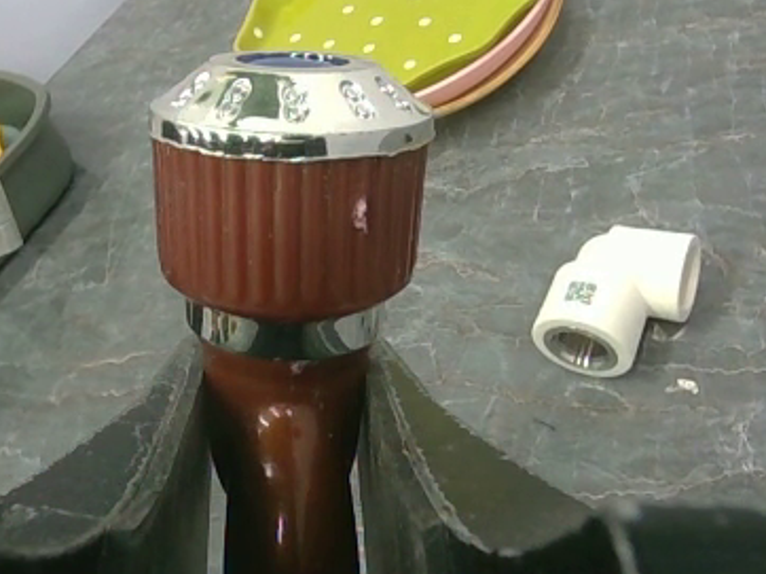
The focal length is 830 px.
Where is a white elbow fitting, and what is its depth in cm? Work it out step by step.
Pixel: (631, 274)
Opposite edges: (556, 360), (684, 233)
Span in the image = √((684 − 556)² + (360 − 233)²) = 180 px
Actual span ≈ 6.7 cm
Depth = focal length × actual span ÷ span in the image = 830 × 6.7 ÷ 180 = 30.9 cm
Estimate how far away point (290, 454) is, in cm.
11.1
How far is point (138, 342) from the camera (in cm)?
45.4
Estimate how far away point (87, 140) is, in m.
0.636
